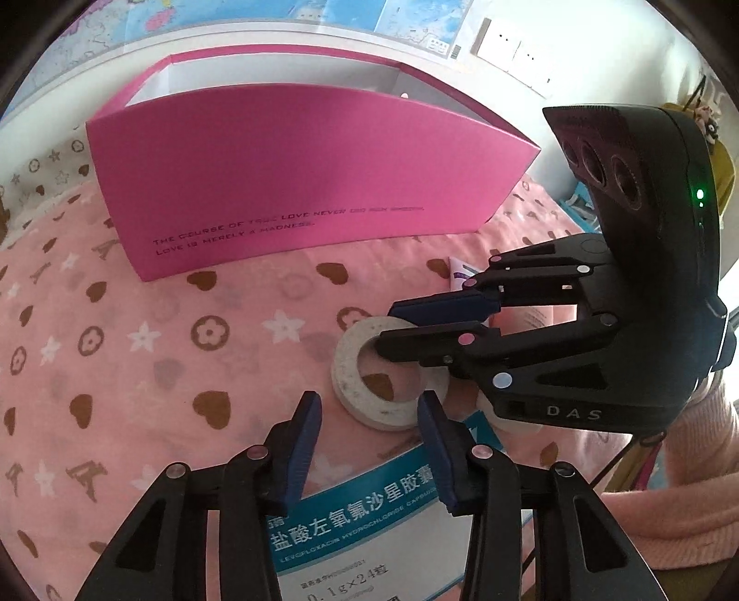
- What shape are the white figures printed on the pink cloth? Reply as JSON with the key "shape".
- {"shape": "star"}
- Does the tall open pink box near (300, 176) lie farther from the camera than the blue-and-white medicine box near (351, 523)? True or false?
- true
- What distance separates the surface at (511, 239) from the camera? Give it in inches. Answer in a sentence.
- The camera's distance to the surface at (511, 239) comes out to 10.1 inches.
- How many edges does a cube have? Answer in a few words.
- Twelve edges
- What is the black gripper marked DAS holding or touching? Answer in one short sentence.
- It has a finger in a white ring that looks like a roll of tape.
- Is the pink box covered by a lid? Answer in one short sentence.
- No, the pink box is open at the top.
- Estimate how far from the lens the surface at (439, 372) is. Give it in inches. Answer in a sentence.
- Looking through the camera, the surface at (439, 372) is about 5.7 inches away.
